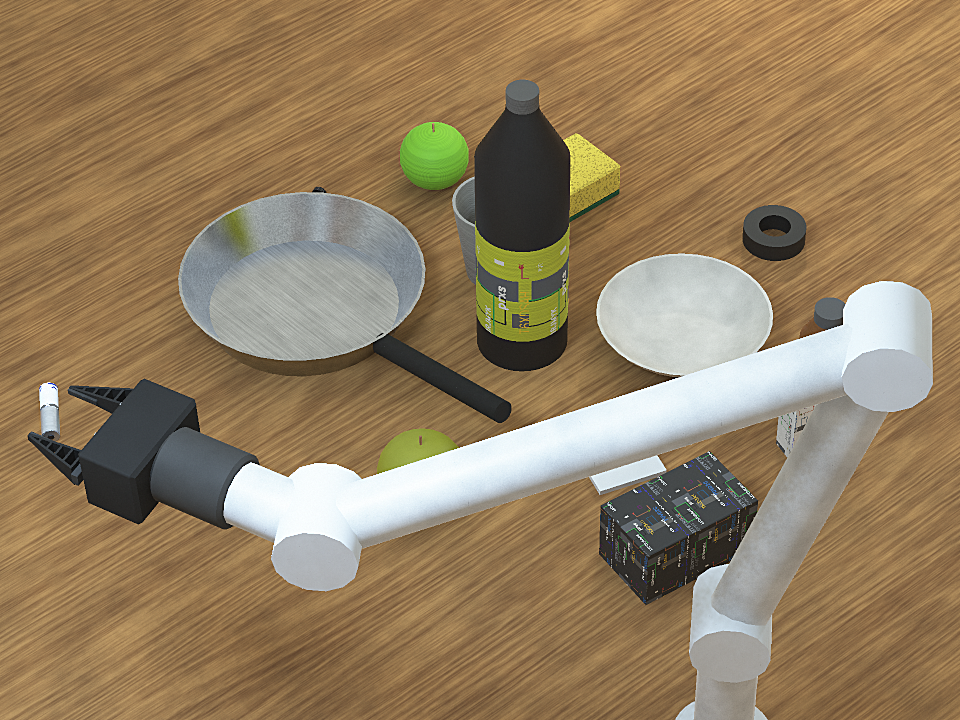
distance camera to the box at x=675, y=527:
251 centimetres
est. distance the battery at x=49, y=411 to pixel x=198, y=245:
65 centimetres
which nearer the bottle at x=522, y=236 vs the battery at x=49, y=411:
The battery
